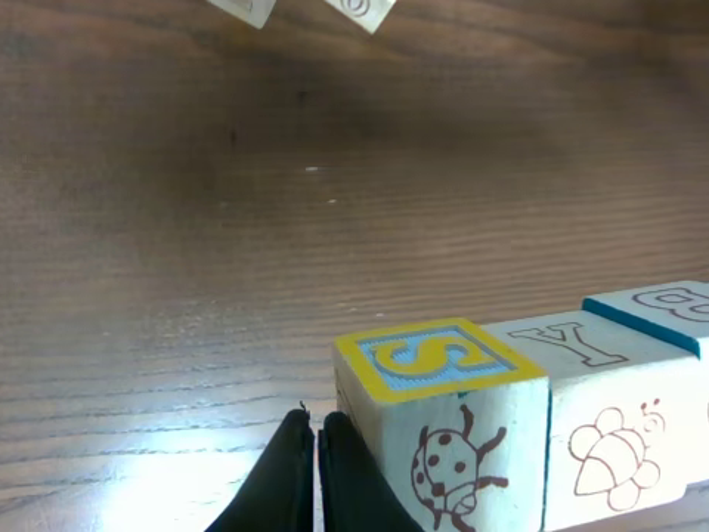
depth of the point at (45, 464) (centimeters): 19
farther one between the point at (516, 302) and the point at (297, 498): point at (516, 302)
camera range to the point at (409, 501) (centimeters): 8
the point at (45, 464) distance from the point at (516, 302) (centimeters): 23
the point at (86, 155) depth (centimeters): 19
the point at (371, 30) depth (from camera) (centimeters): 23
